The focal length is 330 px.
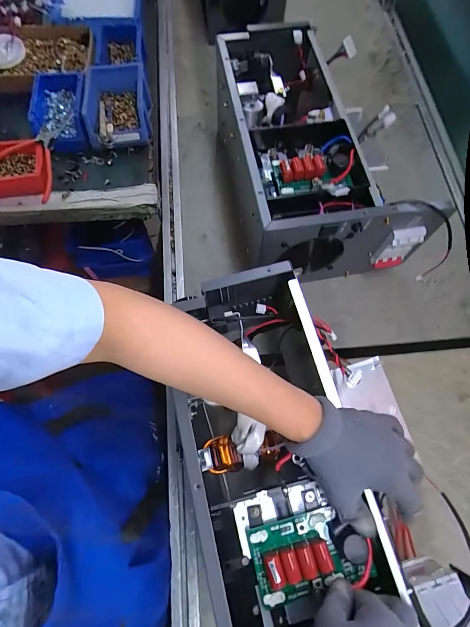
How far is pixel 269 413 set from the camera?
29.6 cm

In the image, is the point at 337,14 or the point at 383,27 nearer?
the point at 383,27

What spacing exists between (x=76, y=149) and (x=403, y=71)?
0.853 m

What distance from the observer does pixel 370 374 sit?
0.479 metres

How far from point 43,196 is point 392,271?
27.84 inches

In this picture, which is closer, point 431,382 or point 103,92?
point 431,382

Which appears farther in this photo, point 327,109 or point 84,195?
point 84,195

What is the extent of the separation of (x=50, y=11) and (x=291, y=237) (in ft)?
3.099

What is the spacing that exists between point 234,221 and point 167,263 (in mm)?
163

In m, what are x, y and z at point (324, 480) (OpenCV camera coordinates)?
(0.083, 0.154, 0.307)

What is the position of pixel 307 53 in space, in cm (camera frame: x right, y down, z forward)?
(13.7, -48.9, 62.5)

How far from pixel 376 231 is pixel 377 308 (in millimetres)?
169

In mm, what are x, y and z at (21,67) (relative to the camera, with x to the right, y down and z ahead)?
(-482, -556, 752)

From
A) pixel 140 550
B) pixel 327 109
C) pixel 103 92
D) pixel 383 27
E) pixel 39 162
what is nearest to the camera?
pixel 140 550

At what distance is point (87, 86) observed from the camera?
0.716 meters

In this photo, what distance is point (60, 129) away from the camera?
2.333 ft

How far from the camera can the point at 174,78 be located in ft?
2.813

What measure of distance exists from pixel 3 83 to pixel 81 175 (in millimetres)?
288

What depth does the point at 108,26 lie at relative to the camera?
29.59 inches

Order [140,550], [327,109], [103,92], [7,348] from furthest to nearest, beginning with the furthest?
[103,92] → [327,109] → [140,550] → [7,348]

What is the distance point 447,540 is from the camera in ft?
1.653

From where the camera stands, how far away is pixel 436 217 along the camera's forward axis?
1.701 feet

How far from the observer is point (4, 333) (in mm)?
203
